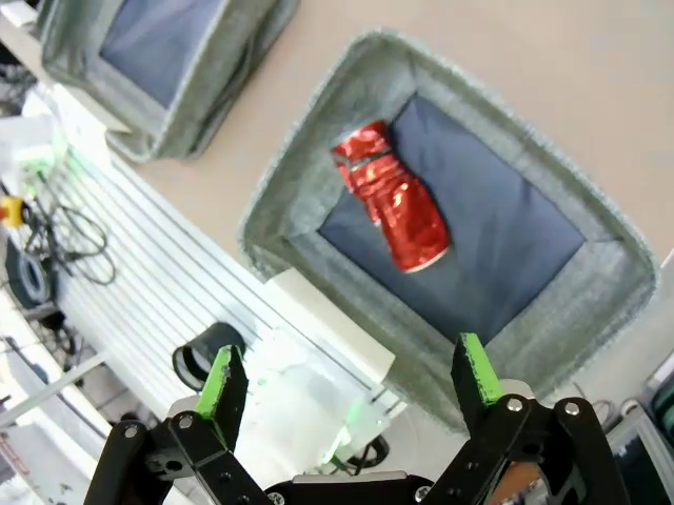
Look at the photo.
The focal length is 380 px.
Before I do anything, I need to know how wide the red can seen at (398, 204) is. Roughly 5.0 cm
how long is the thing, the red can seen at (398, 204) Roughly 12.5 cm
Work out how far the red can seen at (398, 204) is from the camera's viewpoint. Roughly 29.8 cm
